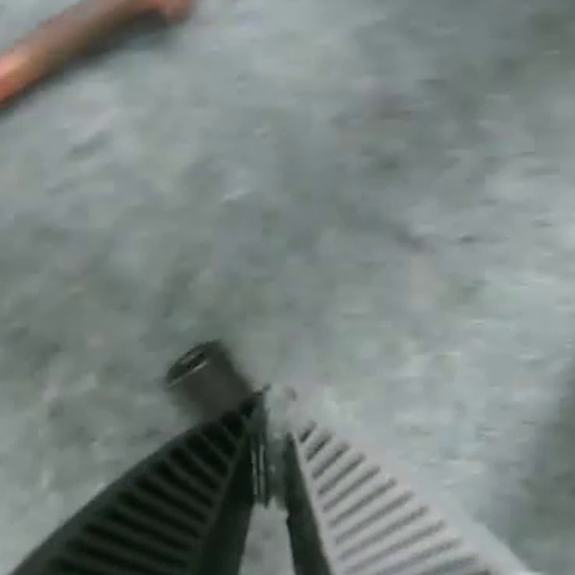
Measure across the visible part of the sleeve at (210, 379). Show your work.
Physical size: about 2.1 cm
Edge pixels: (180, 401), (234, 363)
Apparent size = sqrt((234 - 180)^2 + (401 - 363)^2) = 66 px
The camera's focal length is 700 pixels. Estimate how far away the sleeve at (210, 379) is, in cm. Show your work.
Depth = focal length * physical size / apparent size = 700 * 2.1 / 66 = 22.3 cm
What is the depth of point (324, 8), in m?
0.170
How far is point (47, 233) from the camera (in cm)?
19.9
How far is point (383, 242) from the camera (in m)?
0.194
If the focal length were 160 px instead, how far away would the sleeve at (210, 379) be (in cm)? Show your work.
Depth = focal length * physical size / apparent size = 160 * 2.1 / 66 = 5.1 cm
